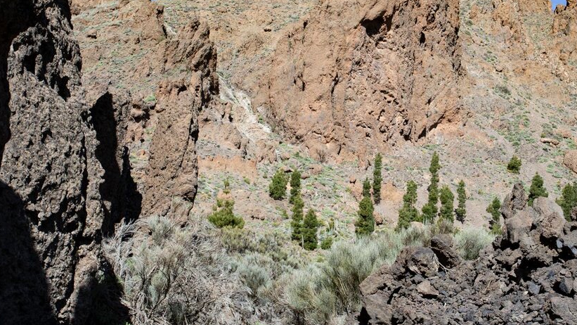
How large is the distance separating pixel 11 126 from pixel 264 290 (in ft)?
34.0

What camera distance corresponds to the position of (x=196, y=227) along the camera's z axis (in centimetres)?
2011

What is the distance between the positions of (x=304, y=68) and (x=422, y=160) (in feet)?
29.9

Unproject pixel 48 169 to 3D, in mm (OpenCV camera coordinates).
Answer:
(-2629, 70, 7528)

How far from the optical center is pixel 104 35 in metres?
45.2

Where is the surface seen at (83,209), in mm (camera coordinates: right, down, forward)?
(-2403, 541, 8032)

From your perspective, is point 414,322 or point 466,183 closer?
point 414,322

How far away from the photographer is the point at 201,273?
1386cm

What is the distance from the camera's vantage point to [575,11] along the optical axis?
66691 mm

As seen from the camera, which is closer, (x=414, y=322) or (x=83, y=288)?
(x=83, y=288)

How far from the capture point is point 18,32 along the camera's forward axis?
5.35 metres

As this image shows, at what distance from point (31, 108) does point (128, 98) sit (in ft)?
33.9

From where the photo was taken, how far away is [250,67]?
47.3m

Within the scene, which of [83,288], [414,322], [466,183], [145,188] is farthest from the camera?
[466,183]

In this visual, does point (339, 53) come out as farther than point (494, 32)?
No

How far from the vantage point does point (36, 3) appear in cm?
816

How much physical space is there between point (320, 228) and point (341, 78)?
11279 millimetres

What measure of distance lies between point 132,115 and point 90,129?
21350 millimetres

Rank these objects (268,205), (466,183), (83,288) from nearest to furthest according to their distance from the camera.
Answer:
(83,288), (268,205), (466,183)

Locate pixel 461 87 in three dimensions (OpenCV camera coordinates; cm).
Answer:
(1194, -516, 4388)

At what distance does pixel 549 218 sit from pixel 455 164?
31.7 metres

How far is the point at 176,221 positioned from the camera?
2066 centimetres

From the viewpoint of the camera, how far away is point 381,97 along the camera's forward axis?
3909 cm
